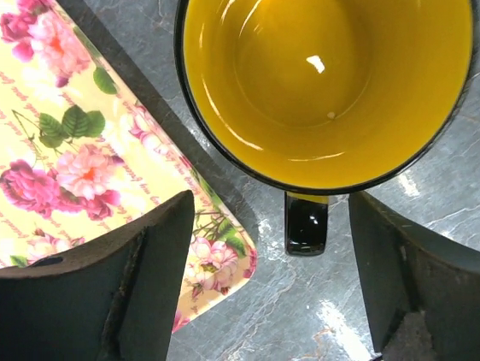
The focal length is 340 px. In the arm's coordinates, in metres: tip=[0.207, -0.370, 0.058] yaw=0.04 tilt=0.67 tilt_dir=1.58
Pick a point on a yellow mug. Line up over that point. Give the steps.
Yellow mug: pixel (323, 61)
Spot straight below the gripper: (271, 174)
Offset right in the picture ≈ 0.026 m
Offset up in the picture ≈ 0.061 m
Picture right, in the arm's axes = (cos(yaw), sin(yaw)) = (cos(0.04), sin(0.04)) = (0.999, 0.040)
Picture up, in the arm's axes = (-sin(yaw), cos(yaw)) = (-0.040, 0.999)
Move = offset right · picture right + offset up · picture up = 0.026 · (0.999, 0.040) + 0.061 · (-0.040, 0.999) = (0.024, 0.062) m
Goal = tip + move = (0.207, -0.370) + (0.024, 0.062) = (0.231, -0.308) m
Distance to move = √(0.024² + 0.062²) = 0.066 m
Lined up before the move (within 0.02 m)? 0.066 ≥ 0.02, so no
